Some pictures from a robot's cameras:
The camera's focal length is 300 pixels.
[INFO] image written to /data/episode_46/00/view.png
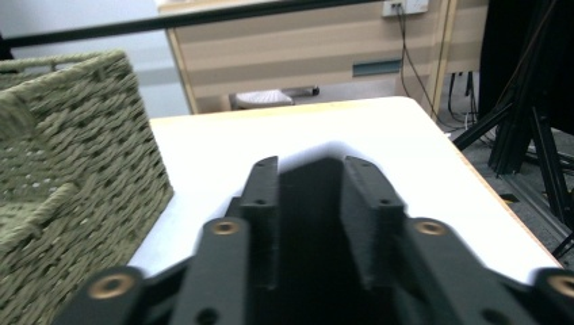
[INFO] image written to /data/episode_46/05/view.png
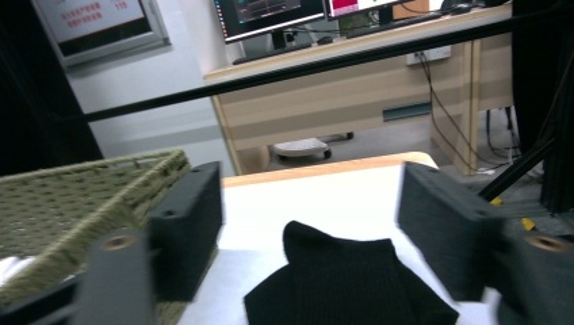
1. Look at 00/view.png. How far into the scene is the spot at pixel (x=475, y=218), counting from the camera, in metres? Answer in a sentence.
The spot at pixel (x=475, y=218) appears at a camera distance of 0.191 m.
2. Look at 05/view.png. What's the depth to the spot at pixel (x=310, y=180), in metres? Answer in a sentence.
The spot at pixel (x=310, y=180) appears at a camera distance of 0.429 m.
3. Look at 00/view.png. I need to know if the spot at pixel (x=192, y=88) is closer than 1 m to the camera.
No.
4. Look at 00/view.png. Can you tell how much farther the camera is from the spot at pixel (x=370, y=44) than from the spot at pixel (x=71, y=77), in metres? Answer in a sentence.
The spot at pixel (x=370, y=44) is farther from the camera than the spot at pixel (x=71, y=77) by 1.144 m.
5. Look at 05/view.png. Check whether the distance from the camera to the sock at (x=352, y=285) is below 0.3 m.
Yes.
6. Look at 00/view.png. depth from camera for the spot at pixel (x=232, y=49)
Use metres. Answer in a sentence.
Relative to the camera, the spot at pixel (x=232, y=49) sits at a depth of 1.362 m.
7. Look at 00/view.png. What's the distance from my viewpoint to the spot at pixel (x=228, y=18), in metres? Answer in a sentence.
The picture puts the spot at pixel (x=228, y=18) at a depth of 0.995 m.
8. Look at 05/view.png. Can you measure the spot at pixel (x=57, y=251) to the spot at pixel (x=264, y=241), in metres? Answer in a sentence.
The distance separating the spot at pixel (x=57, y=251) and the spot at pixel (x=264, y=241) is roughly 0.193 m.
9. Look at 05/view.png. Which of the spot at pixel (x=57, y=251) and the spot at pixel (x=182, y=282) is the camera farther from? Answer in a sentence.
Of the spot at pixel (x=57, y=251) and the spot at pixel (x=182, y=282), the camera is farther from the spot at pixel (x=57, y=251).
